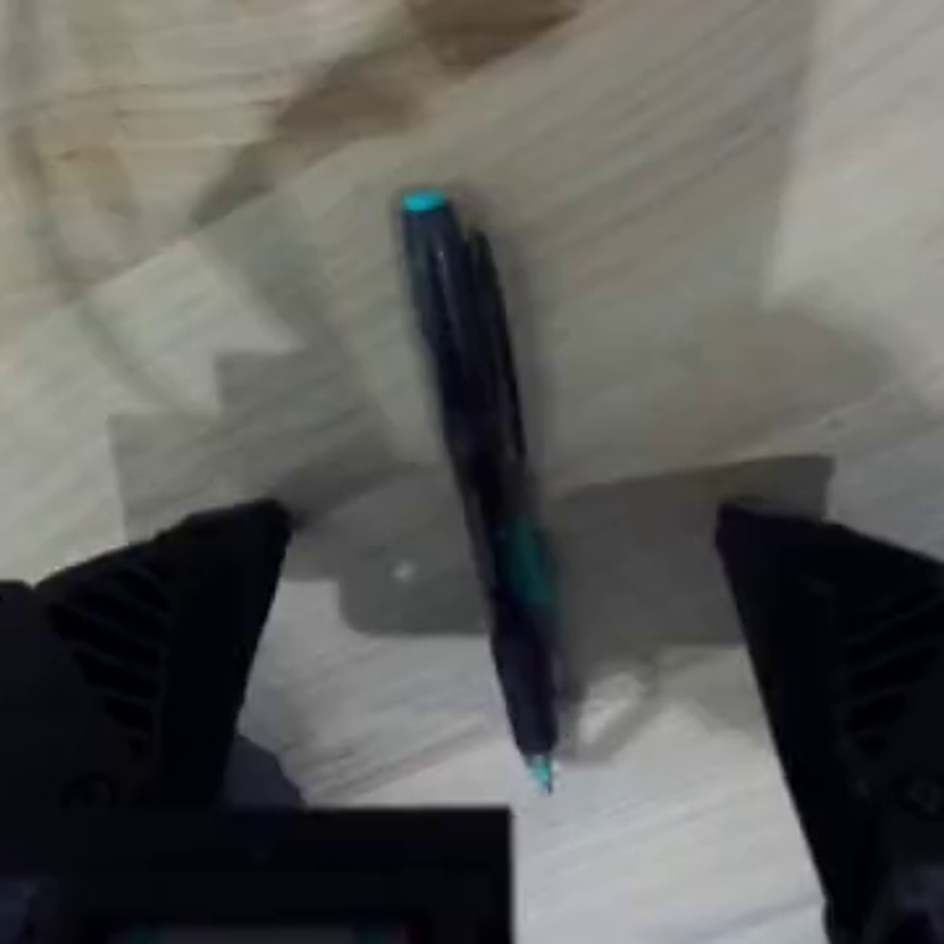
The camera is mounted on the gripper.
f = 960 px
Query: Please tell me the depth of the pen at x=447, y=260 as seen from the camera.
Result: About 17.2 cm
